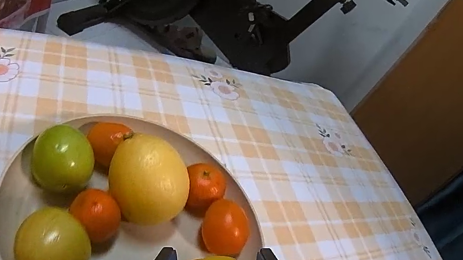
- Sharing only one half of the picture, left or right, which half would mostly show the lemon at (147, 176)?
= left
- For a grab at the centre of this view, which way should the robot correct to get the beige plate at (137, 244), right or left?
= left
- Would a small pan to the left move the beige plate at (137, 244) closer to the edge of the picture?
= no
